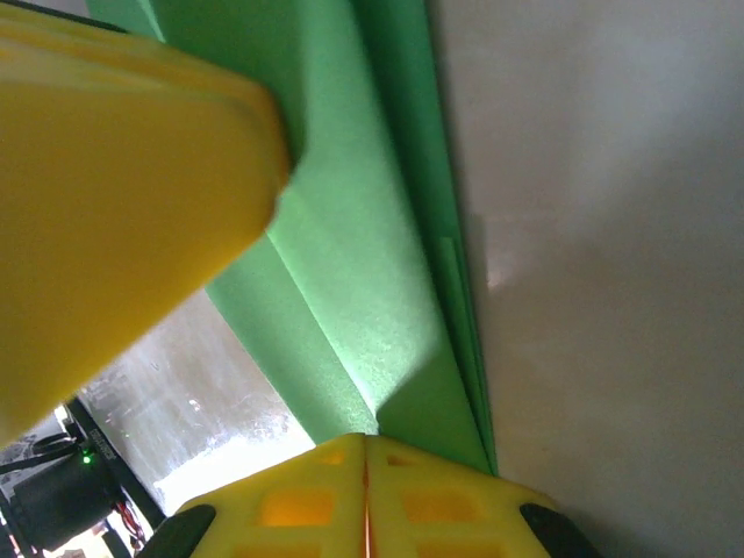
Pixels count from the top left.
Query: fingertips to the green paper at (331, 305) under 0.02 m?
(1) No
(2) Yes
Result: (1)
